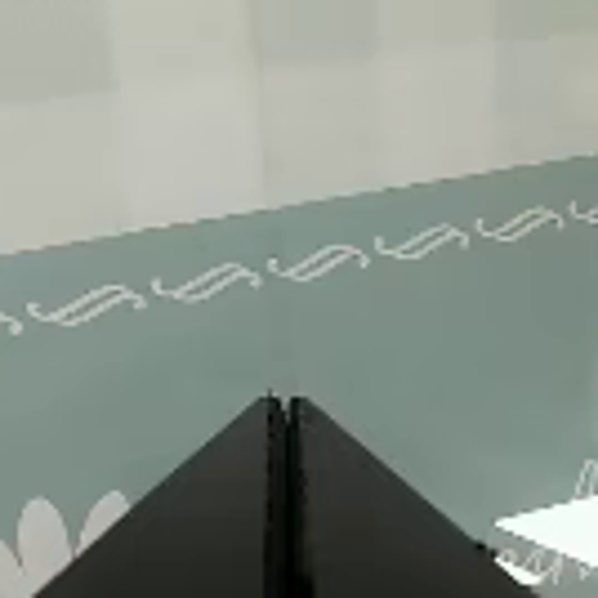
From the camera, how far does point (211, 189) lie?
0.302m

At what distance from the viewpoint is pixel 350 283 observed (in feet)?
1.066

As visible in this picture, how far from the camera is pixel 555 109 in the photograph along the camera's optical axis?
0.335 meters

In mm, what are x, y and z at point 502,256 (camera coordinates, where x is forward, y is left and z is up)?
(342, -65, 14)

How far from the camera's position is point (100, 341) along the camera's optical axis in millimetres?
301

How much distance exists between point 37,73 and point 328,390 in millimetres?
128

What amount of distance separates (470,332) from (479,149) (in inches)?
2.31

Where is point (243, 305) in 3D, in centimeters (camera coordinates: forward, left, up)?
(31.4, 1.6, -0.2)

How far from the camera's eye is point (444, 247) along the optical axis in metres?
0.333

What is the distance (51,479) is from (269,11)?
14.5 cm

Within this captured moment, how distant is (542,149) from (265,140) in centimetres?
9.2

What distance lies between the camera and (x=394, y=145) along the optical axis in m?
0.319

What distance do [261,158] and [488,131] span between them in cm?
7.4

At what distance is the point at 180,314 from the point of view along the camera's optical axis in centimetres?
30.8

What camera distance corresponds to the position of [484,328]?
346 mm

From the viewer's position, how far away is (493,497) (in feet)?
1.190

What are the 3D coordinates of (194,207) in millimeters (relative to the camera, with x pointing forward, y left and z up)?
(301, 29, 26)

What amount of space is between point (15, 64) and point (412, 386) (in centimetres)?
15.5
